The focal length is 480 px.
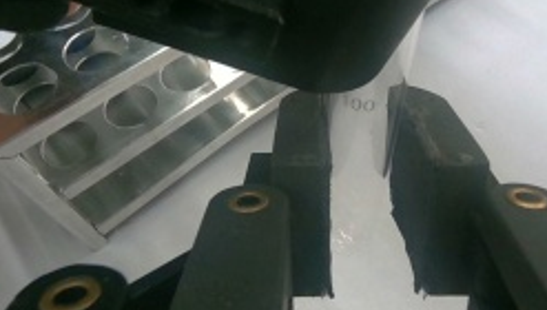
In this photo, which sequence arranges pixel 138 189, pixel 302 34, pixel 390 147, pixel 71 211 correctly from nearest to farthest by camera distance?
pixel 302 34 → pixel 390 147 → pixel 71 211 → pixel 138 189

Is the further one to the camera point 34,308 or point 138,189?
point 138,189

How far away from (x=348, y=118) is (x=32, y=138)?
99 mm

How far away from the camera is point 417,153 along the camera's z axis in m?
0.083

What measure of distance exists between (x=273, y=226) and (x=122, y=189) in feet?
0.449

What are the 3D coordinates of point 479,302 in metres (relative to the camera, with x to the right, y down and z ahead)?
(0.034, 0.024, 0.076)

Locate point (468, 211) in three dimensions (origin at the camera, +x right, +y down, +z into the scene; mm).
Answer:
(32, 9, 76)

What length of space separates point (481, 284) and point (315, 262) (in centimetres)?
2.7

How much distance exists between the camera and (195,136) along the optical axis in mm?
201

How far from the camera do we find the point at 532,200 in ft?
0.233

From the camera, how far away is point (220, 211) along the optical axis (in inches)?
2.91

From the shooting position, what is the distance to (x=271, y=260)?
6.3 centimetres

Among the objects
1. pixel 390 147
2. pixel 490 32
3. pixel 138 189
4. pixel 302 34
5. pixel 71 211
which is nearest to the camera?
pixel 302 34

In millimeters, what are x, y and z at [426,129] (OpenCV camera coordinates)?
(27, -5, 83)

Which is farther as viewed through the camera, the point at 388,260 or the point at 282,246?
the point at 388,260

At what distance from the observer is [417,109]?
0.090 m

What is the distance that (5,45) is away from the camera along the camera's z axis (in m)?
0.158

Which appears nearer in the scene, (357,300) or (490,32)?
(357,300)

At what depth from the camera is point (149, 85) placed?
0.178 metres

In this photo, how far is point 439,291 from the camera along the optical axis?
0.081 m

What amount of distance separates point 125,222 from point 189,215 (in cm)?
2.6

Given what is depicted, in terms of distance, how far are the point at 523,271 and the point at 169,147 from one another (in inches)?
6.24
